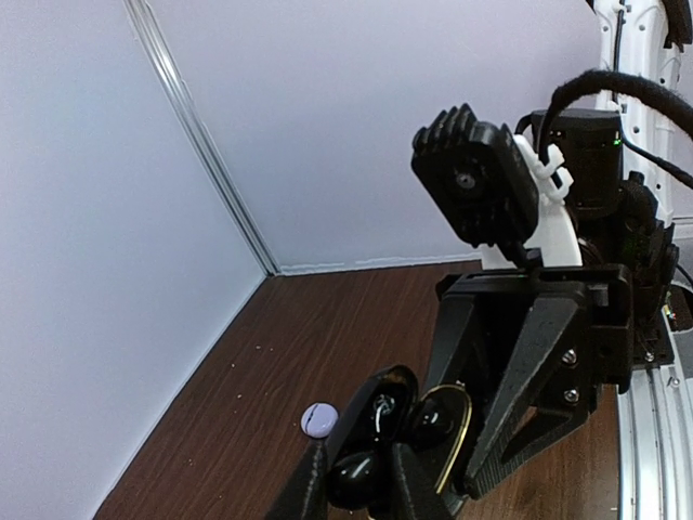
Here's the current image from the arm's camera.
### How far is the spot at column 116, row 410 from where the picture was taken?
525 millimetres

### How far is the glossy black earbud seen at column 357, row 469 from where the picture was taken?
85 millimetres

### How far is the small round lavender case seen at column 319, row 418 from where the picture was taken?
444 millimetres

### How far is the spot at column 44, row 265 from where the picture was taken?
447 millimetres

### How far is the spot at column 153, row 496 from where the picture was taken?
431 millimetres

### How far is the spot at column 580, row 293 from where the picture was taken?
125 millimetres

